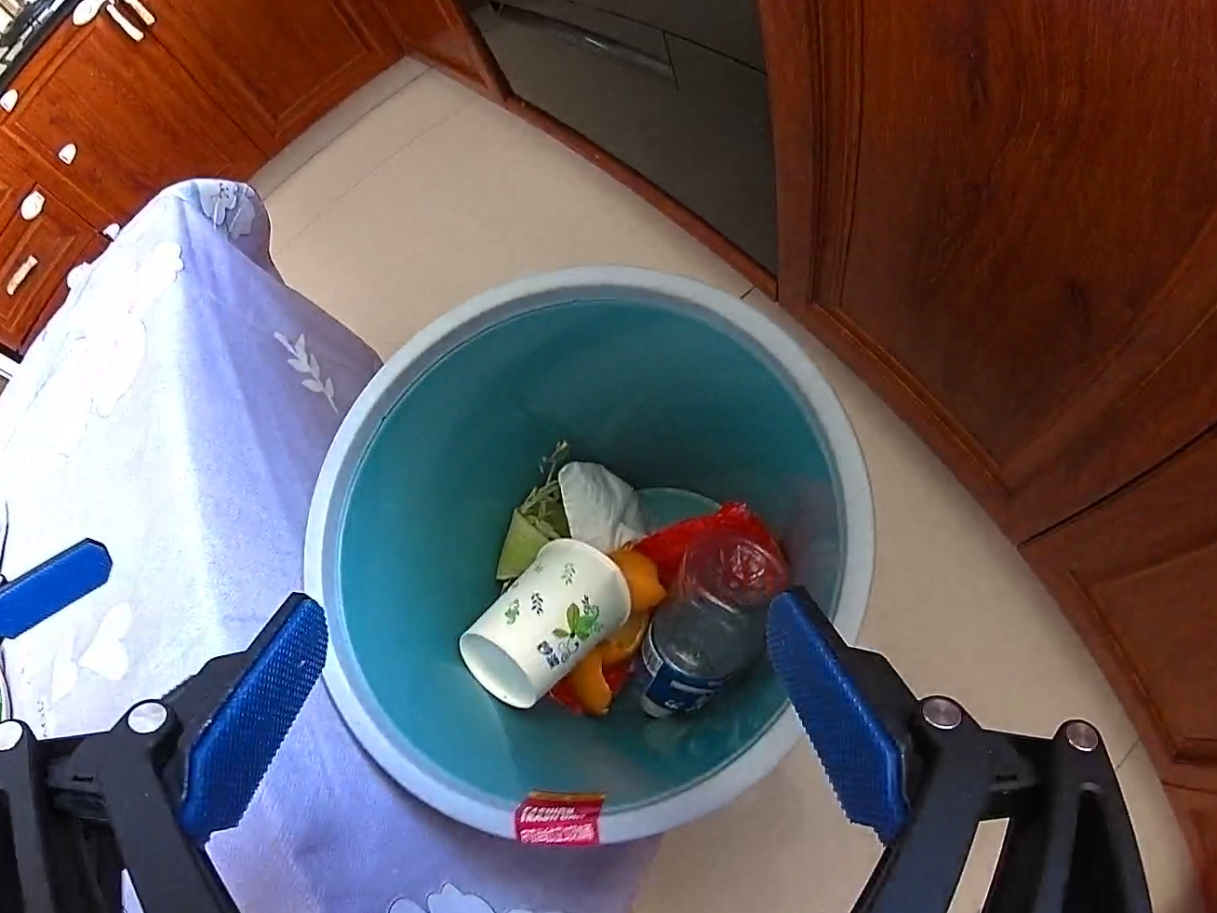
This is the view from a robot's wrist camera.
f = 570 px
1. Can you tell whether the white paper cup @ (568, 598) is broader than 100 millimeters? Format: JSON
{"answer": false}
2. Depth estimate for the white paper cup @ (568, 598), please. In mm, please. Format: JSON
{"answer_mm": 293}
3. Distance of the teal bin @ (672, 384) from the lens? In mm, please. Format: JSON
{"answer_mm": 279}
